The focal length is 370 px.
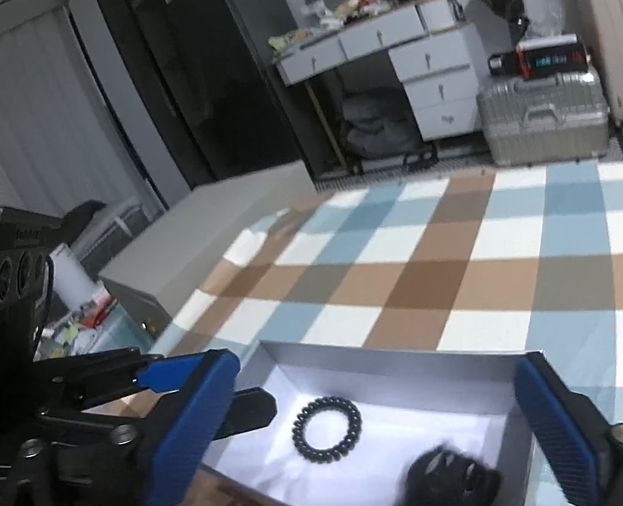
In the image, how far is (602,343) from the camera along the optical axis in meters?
0.179

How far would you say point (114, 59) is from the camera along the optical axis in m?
2.430

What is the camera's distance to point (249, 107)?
2.034 metres

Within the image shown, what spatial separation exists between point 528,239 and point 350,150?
5.897 ft

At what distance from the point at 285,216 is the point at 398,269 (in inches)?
10.43

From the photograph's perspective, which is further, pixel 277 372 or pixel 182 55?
pixel 182 55

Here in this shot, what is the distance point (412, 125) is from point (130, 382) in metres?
1.838

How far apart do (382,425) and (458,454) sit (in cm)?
6.0

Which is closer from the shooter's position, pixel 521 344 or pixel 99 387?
pixel 99 387

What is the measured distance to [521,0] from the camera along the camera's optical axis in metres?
1.192

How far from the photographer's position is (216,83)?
80.65 inches

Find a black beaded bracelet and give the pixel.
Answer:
(326, 431)

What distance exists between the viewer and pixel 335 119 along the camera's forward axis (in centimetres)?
206.9

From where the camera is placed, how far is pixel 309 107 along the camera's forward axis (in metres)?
2.033

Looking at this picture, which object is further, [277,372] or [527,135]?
[527,135]

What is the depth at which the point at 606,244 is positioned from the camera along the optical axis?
236 millimetres

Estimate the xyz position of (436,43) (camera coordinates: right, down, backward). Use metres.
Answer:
(0.484, -0.872, -1.312)

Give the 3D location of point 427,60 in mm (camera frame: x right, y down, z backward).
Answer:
(463, -819, -1381)
